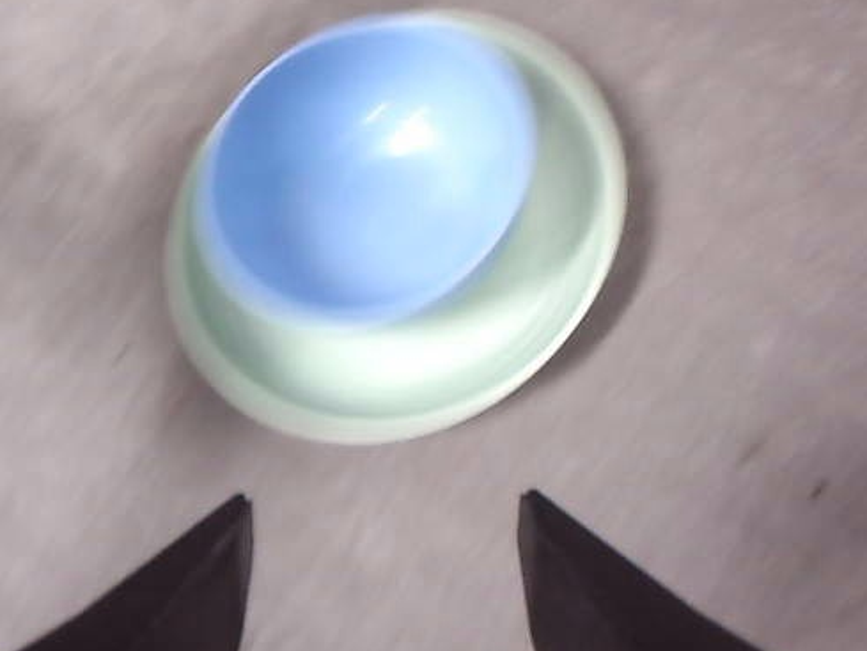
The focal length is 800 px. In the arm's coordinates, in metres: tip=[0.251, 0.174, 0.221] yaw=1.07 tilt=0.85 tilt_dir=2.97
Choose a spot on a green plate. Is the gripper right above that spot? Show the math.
Green plate: at (415, 375)
Going straight down, the gripper lands at: (564, 615)
Error right in the image ≈ -0.050 m
Error up in the image ≈ 0.093 m
Image right, in the arm's axes = (cos(yaw), sin(yaw)) = (cos(1.07), sin(1.07)) = (0.480, 0.877)
Image up, in the arm's axes = (-sin(yaw), cos(yaw)) = (-0.877, 0.480)
Move = error right × image right + error up × image up = -0.050 × (0.480, 0.877) + 0.093 × (-0.877, 0.480) = (-0.106, 0.001) m
Target = tip + move = (0.251, 0.174) + (-0.106, 0.001) = (0.145, 0.175) m
Length of the move = √((-0.106)² + 0.001²) = 0.106 m
Lined up (within 0.02 m)? 0.106 ≥ 0.02, so no
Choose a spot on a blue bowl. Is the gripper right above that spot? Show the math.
Blue bowl: at (369, 165)
Going straight down, the gripper lands at: (564, 615)
Error right in the image ≈ -0.068 m
Error up in the image ≈ 0.193 m
Image right, in the arm's axes = (cos(yaw), sin(yaw)) = (cos(1.07), sin(1.07)) = (0.480, 0.877)
Image up, in the arm's axes = (-sin(yaw), cos(yaw)) = (-0.877, 0.480)
Move = error right × image right + error up × image up = -0.068 × (0.480, 0.877) + 0.193 × (-0.877, 0.480) = (-0.202, 0.033) m
Target = tip + move = (0.251, 0.174) + (-0.202, 0.033) = (0.049, 0.207) m
Length of the move = √((-0.202)² + 0.033²) = 0.205 m
Lined up (within 0.02 m)? 0.205 ≥ 0.02, so no
